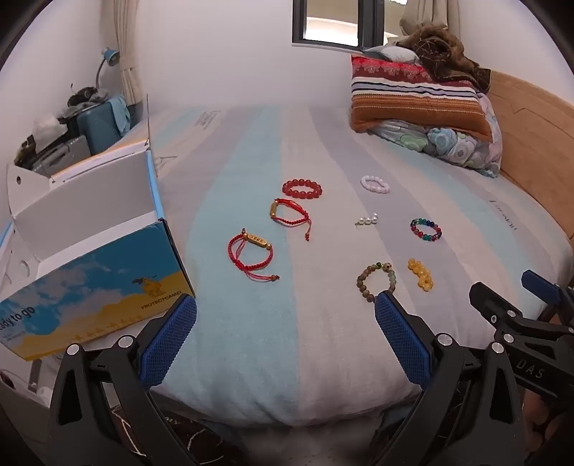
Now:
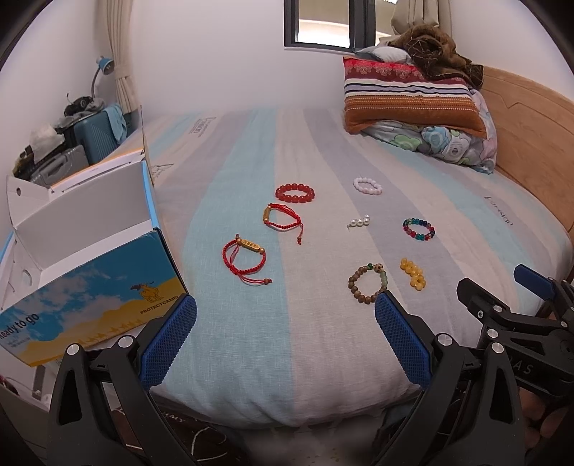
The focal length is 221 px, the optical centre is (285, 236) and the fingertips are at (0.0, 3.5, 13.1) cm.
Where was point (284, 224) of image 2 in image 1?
[291, 220]
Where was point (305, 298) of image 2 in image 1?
[312, 297]
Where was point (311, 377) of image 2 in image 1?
[318, 378]
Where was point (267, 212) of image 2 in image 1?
[274, 206]
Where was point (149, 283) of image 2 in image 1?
[152, 276]
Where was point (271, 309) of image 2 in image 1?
[279, 308]
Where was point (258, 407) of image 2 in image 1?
[262, 408]
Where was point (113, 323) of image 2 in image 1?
[112, 318]
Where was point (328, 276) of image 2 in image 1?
[335, 274]
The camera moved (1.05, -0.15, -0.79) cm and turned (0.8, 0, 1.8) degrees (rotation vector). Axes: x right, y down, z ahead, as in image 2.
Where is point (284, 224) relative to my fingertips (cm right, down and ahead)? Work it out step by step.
In image 1: (291, 220)
Lens distortion: small
Without the rotation = (291, 220) rotated by (-0.8, 0, -1.8) degrees = (291, 223)
Parallax in x = 291 - 284 = 7 px, too small to triangulate
Depth by eye ≈ 35.6 cm
Right of the camera = (x - centre x) × depth / focal length = (284 - 285) × 35.6 / 221 = -0.2 cm
Down from the camera = (y - centre y) × depth / focal length = (224 - 236) × 35.6 / 221 = -1.9 cm
From the fingertips = (right, down, depth) - fingertips = (-0.2, -1.9, 35.6) - (0.0, 3.5, 13.1) = (-0.2, -5.4, 22.5) cm
Would the fingertips close on that exact spot? no
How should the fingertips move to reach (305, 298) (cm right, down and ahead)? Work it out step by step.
In image 1: (312, 297)
Lens distortion: small
Without the rotation = (312, 297) rotated by (-0.8, 0, -1.8) degrees = (314, 299)
Parallax in x = 314 - 305 = 9 px, too small to triangulate
Depth by eye ≈ 25.5 cm
Right of the camera ≈ 2.3 cm
Down from the camera ≈ 7.4 cm
From the fingertips = (right, down, depth) - fingertips = (2.3, 7.4, 25.5) - (0.0, 3.5, 13.1) = (2.3, 3.9, 12.4) cm
Would the fingertips close on that exact spot? no
